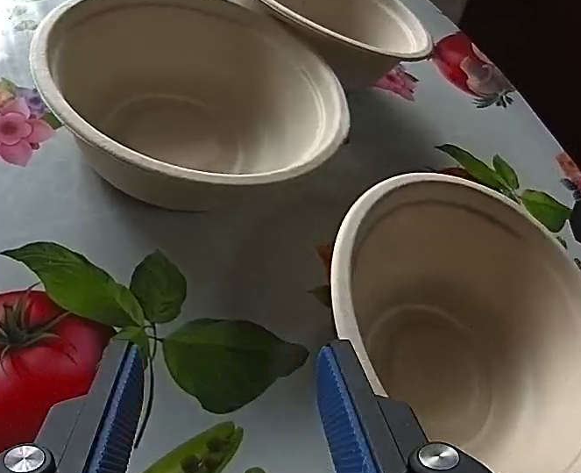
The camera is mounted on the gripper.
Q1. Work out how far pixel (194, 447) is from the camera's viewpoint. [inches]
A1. 6

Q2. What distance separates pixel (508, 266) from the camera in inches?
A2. 9

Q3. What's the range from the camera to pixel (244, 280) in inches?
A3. 8

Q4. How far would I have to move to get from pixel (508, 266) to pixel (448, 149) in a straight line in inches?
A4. 5

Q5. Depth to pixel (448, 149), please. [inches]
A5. 13

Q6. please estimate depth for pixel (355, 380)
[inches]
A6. 4

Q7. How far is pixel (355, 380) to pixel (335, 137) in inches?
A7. 5

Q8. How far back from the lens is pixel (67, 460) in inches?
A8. 3

